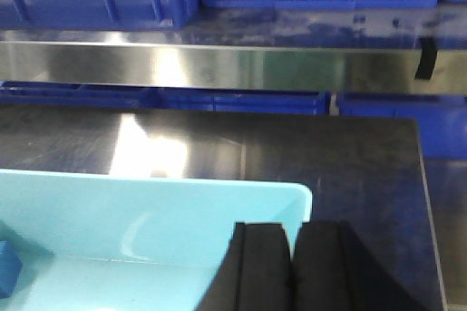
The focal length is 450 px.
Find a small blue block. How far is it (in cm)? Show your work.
Pixel: (11, 265)
Endpoints: (11, 246), (11, 295)
Span in the image = 295 − 246 = 49 px
Real span ≈ 4.2 cm
Distance = focal length × real span / span in the image = 450 × 4.2 / 49 = 38.6 cm
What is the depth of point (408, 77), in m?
0.525
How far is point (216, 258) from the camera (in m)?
0.399
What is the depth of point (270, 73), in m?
0.549
